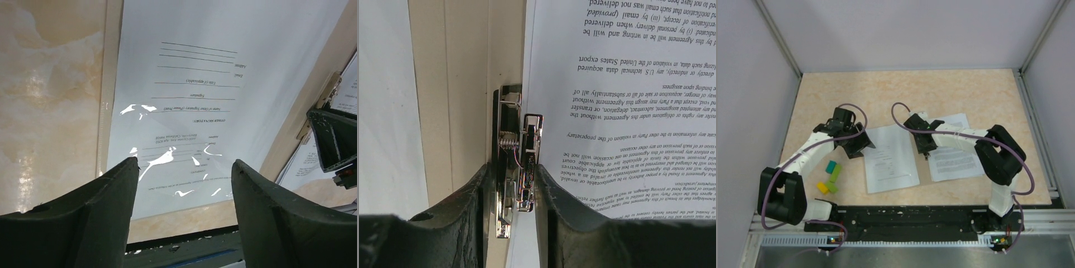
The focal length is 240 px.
How far is the folder @ (450, 84) from me, looking through this camera? [m]

0.124

The metal clip @ (514, 162) vs the surface at (637, 158): is the first one farther from the camera? Answer yes or no.

No.

Let me know whether the surface at (670, 154) is farther from the camera than 0.4 meters. Answer yes or no.

No.

Estimate how far the metal clip @ (514, 162) lies from the folder @ (450, 84) in the physical scene. [m]

0.056

Tell me the distance from the camera to the surface at (499, 210). [m]

0.153

How far does the surface at (706, 91) lie from the point of view of this shot? [m]

0.154

Identify the one closer to the camera: the surface at (631, 193) or the surface at (711, 21).

surface at (711, 21)

Has the surface at (605, 129) got more than 0.07 meters of space between it and the camera? Answer yes or no.

Yes.

